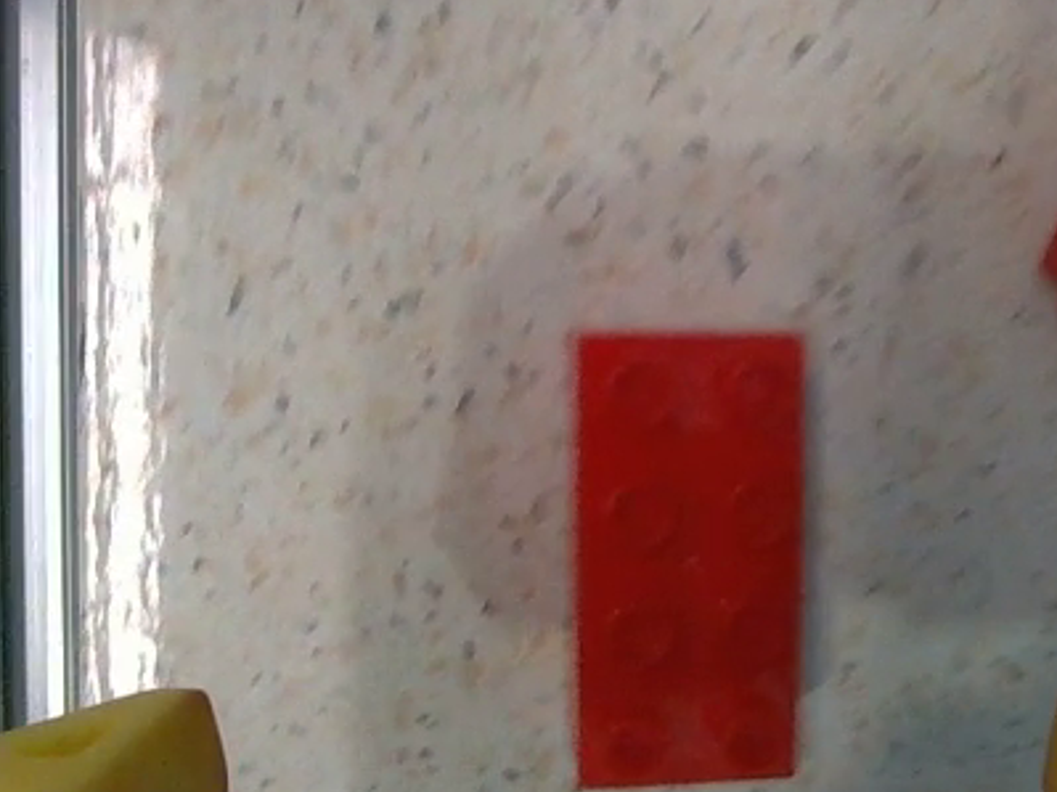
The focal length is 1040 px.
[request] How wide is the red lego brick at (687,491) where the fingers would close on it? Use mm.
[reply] 31 mm
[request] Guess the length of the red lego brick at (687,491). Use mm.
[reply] 62 mm
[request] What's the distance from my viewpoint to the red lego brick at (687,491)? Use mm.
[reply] 143 mm
